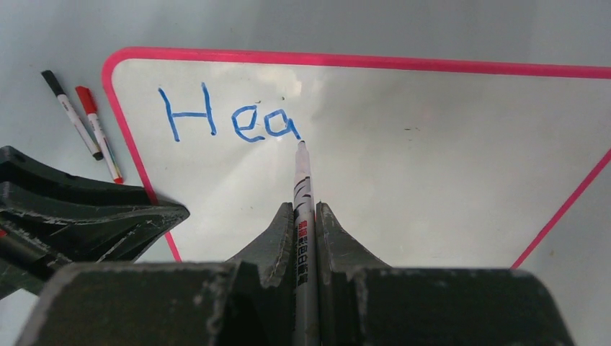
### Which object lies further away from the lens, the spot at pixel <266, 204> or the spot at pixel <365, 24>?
the spot at pixel <365, 24>

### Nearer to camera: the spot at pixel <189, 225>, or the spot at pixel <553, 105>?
the spot at pixel <553, 105>

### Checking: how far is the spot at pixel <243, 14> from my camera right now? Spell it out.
forty-three centimetres

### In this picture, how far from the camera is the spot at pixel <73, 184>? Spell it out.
twenty-two centimetres

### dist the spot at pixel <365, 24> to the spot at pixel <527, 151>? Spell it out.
twenty-nine centimetres

